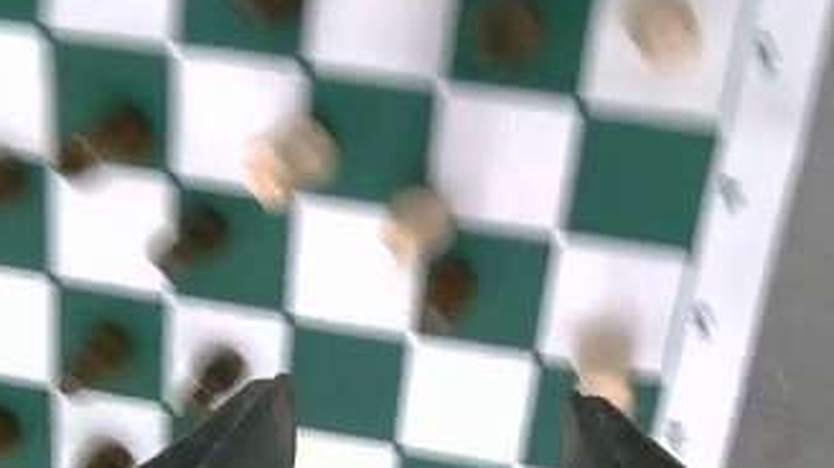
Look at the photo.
What forward advance puts the fingertips level with the board @ (616, 186)?
Answer: 11.1 cm in the pointing direction.
Is the board @ (616, 186) on the gripper's line, within 4 cm? True or false?
Answer: false
